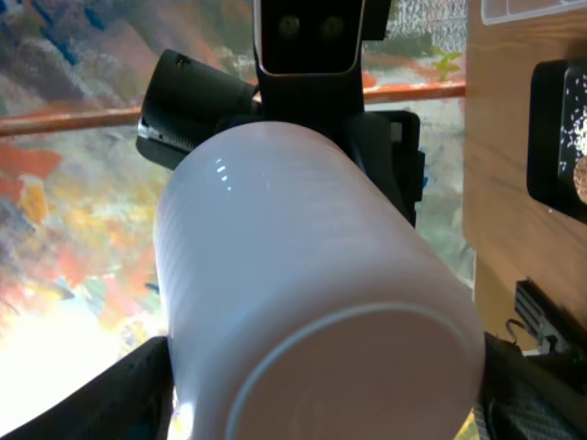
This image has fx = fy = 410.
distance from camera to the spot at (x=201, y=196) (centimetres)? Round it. 10 centimetres
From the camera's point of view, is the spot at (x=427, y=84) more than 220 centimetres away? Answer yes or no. no
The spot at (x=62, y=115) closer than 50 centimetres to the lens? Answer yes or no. no
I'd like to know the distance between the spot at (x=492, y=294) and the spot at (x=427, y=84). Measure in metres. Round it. 0.50 metres
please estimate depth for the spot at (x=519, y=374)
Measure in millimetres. 73 millimetres
